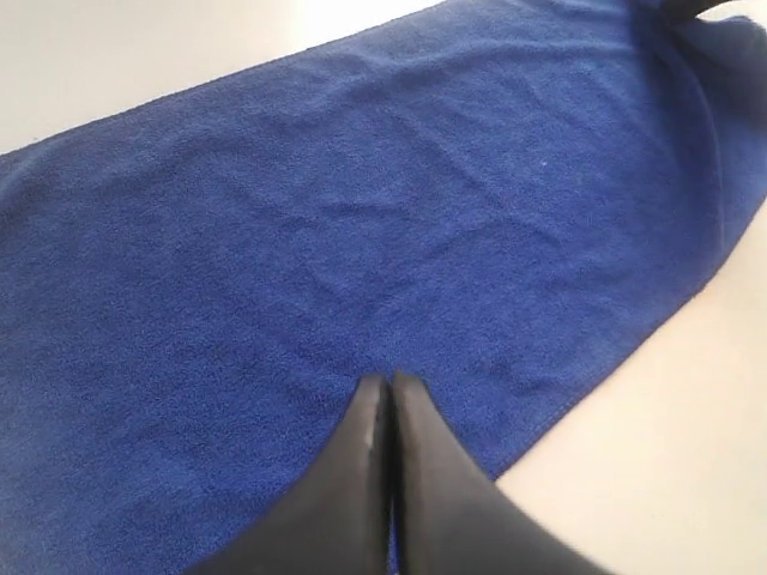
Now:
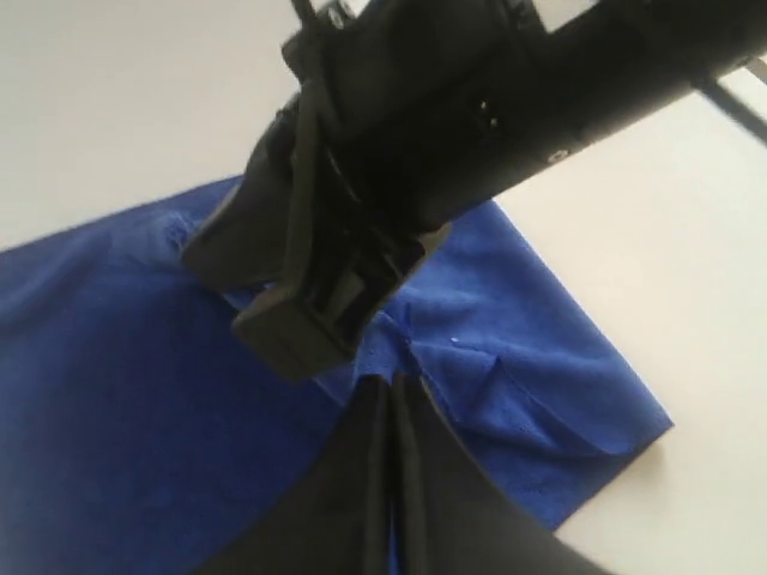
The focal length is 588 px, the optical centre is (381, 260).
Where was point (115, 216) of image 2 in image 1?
[57, 140]
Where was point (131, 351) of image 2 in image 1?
[89, 286]
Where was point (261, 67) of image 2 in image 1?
out of view
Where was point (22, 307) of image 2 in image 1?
out of view
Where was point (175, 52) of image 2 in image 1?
out of view
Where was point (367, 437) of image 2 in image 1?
on the gripper
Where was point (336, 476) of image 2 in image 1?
on the gripper
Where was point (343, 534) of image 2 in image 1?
on the gripper
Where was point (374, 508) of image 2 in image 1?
on the gripper
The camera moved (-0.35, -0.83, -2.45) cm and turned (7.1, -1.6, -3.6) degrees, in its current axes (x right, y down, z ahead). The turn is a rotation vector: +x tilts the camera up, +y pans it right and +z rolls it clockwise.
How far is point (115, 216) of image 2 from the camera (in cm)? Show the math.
Same point in image 1: (57, 140)
Lens distortion: small
With the camera's turn undone = (57, 140) rotated by (-7.1, 1.6, 3.6) degrees = (90, 197)
Parallax in x = 90 - 115 = -25 px
Pixels from centre = 90 - 381 = -291 px
Depth = (focal length * move right - pixels from centre * move ahead) / parallax = (588 * (-0.35) - (-291) * (-2.45)) / (-25) = (-205.8 - 712.95) / (-25) = -918.75 / (-25) = 36.8 cm
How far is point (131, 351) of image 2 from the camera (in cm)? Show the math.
Same point in image 1: (89, 286)
Lens distortion: small
With the camera's turn undone = (89, 286) rotated by (-7.1, 1.6, 3.6) degrees = (103, 341)
Parallax in x = 103 - 131 = -28 px
Pixels from centre = 103 - 381 = -278 px
Depth = (focal length * move right - pixels from centre * move ahead) / parallax = (588 * (-0.35) - (-278) * (-2.45)) / (-28) = (-205.8 - 681.1) / (-28) = -886.9 / (-28) = 31.7 cm
